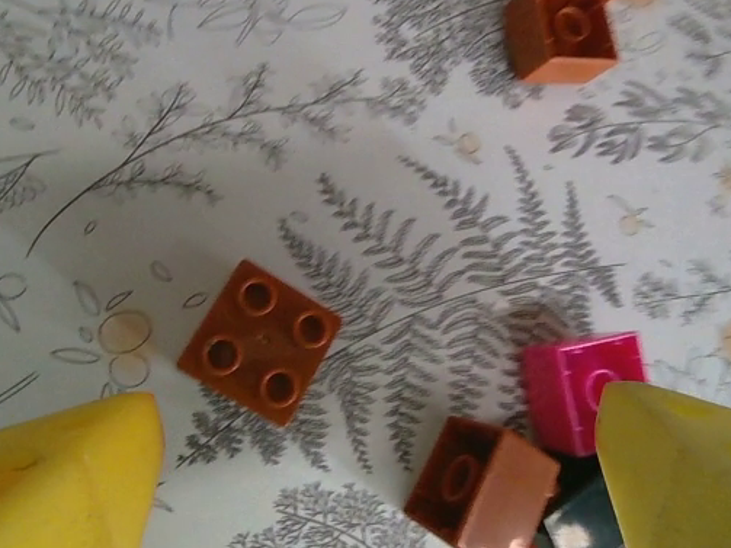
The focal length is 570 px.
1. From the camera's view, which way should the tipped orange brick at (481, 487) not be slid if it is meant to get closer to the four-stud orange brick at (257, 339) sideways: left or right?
right
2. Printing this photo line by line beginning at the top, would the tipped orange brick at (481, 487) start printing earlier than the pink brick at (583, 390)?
no
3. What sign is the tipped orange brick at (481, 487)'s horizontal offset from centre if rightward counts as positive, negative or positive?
positive
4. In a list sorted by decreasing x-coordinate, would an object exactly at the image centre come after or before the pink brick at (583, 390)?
after
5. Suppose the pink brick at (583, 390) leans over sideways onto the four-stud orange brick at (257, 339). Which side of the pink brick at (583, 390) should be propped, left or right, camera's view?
left
